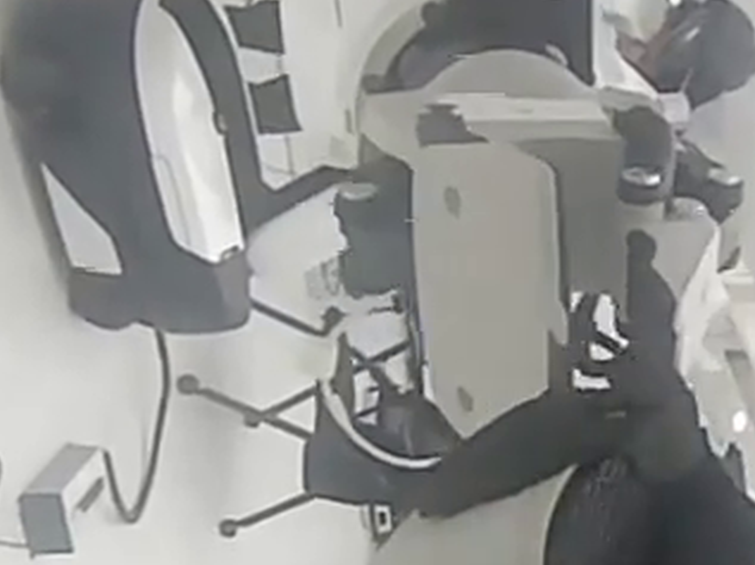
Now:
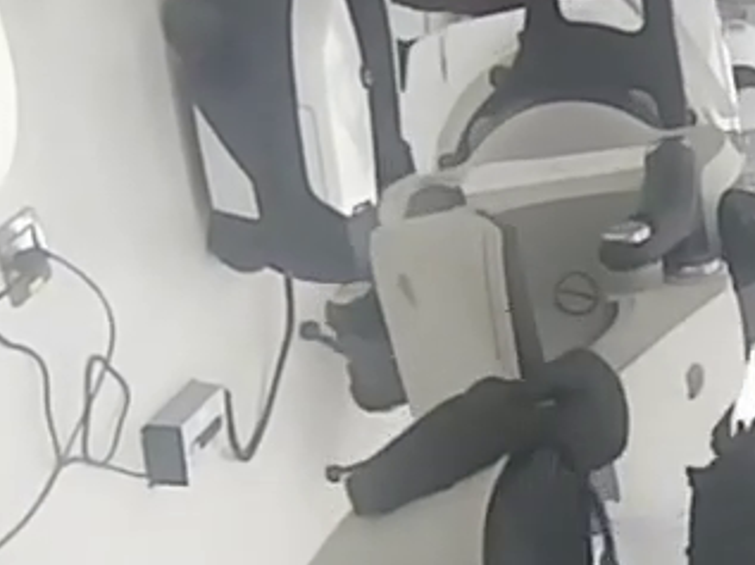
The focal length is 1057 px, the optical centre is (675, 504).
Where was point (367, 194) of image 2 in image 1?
[234, 239]
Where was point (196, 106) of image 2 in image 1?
[43, 163]
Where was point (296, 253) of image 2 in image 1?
[165, 307]
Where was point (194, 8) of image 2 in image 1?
[31, 65]
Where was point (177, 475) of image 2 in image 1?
[60, 543]
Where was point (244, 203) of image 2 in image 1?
[104, 259]
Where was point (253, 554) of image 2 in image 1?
out of view
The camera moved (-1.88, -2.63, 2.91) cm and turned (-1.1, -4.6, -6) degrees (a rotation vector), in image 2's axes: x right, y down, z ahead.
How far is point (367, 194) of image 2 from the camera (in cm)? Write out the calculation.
Match in image 1: (234, 239)
Lens distortion: small
Without the rotation = (234, 239) rotated by (1.1, 4.6, 6) degrees = (358, 186)
Shift in x = 358 - 367 = -9 px, too small to triangulate
Depth by eye: about 226.0 cm
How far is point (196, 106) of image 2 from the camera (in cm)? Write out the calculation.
Match in image 1: (43, 163)
Lens distortion: small
Without the rotation = (43, 163) rotated by (1.1, 4.6, 6) degrees = (187, 97)
Shift in x = 187 - 196 = -9 px, too small to triangulate
Depth by eye: about 207.4 cm
